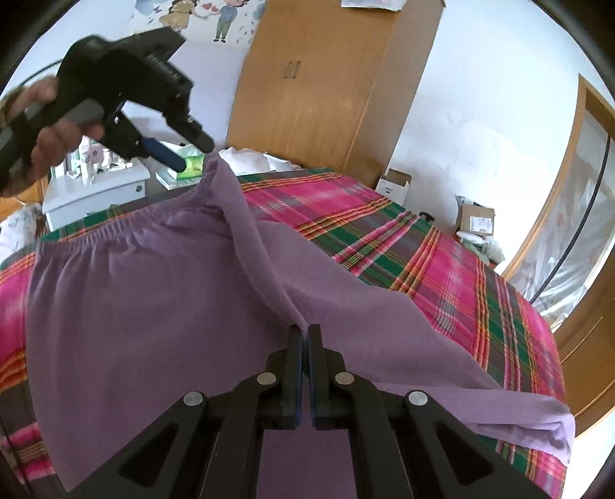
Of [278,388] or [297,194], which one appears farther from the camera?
[297,194]

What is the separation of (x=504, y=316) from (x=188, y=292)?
0.461 m

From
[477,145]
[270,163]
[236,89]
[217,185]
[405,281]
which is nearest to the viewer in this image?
[217,185]

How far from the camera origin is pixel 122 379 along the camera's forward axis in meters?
0.101

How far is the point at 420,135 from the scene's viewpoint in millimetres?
1098

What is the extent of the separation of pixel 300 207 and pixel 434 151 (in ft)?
3.920

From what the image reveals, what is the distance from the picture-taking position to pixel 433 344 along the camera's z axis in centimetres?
17.0

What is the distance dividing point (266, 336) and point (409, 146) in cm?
143.1

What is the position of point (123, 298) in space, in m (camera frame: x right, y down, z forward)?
(-0.144, 0.023, 0.145)

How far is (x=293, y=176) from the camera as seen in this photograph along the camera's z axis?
0.479m

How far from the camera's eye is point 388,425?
52mm

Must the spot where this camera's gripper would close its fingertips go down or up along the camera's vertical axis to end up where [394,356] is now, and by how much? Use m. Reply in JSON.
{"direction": "down", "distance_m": 0.029}

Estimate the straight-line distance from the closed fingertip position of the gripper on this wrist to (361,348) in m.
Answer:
0.058

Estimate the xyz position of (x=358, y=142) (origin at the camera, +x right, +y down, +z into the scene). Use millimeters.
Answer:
(222, -533, 876)

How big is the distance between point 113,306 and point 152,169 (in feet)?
2.473

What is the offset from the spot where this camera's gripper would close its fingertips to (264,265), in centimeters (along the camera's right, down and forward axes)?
(-3.1, -4.0, 4.2)

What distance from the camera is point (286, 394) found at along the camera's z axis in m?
0.071

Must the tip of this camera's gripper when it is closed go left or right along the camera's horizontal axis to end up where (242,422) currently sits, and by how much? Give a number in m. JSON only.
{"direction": "left", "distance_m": 0.019}

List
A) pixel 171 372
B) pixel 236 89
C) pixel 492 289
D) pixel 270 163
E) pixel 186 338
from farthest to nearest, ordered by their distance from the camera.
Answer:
1. pixel 236 89
2. pixel 270 163
3. pixel 492 289
4. pixel 186 338
5. pixel 171 372

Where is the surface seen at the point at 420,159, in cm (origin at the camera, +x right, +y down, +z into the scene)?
(67.4, -65.0, 116.3)

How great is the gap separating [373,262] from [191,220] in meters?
0.224

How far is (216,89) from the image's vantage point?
3.230 ft

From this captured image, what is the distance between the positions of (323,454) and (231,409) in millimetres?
86

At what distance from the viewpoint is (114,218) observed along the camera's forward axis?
224 mm

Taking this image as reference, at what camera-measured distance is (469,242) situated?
96.1 centimetres

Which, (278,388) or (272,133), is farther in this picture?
(272,133)

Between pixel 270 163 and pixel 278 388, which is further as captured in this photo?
pixel 270 163
